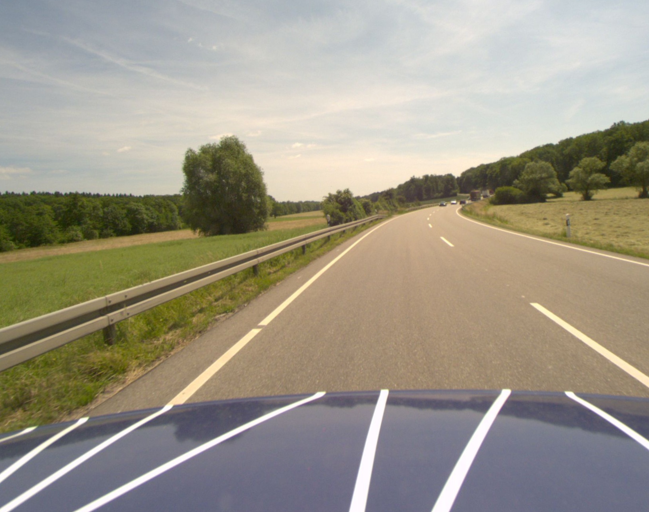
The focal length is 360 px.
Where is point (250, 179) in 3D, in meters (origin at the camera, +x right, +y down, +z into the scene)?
(-10.87, -11.76, 56.74)

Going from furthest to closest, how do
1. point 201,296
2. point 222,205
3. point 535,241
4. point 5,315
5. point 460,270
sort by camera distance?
point 222,205
point 535,241
point 5,315
point 460,270
point 201,296

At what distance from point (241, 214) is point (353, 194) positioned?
22800mm

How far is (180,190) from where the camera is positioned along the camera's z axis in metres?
55.8

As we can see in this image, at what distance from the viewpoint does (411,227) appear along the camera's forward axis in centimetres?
2491

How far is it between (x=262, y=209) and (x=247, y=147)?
36.1 feet

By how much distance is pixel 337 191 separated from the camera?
41623mm

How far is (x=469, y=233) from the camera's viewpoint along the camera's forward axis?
737 inches

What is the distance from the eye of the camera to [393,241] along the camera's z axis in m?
16.6

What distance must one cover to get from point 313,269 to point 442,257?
419 centimetres

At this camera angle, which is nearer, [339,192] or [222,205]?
[339,192]

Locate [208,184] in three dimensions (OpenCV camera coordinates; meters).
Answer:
(-16.40, -10.65, 55.10)

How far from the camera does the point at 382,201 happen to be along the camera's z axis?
6717 centimetres

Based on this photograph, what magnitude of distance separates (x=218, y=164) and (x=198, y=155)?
302 centimetres

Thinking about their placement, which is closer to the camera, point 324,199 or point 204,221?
point 324,199

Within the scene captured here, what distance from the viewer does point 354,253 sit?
1278 cm

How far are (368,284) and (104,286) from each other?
42.2 ft

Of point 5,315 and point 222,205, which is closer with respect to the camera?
point 5,315

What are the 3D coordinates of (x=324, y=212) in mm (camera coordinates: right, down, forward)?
(240, -4698, 38932)

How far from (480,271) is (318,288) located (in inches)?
159

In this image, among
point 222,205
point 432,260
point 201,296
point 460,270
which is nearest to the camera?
point 201,296

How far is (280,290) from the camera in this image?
778cm

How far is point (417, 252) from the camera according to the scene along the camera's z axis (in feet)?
41.0
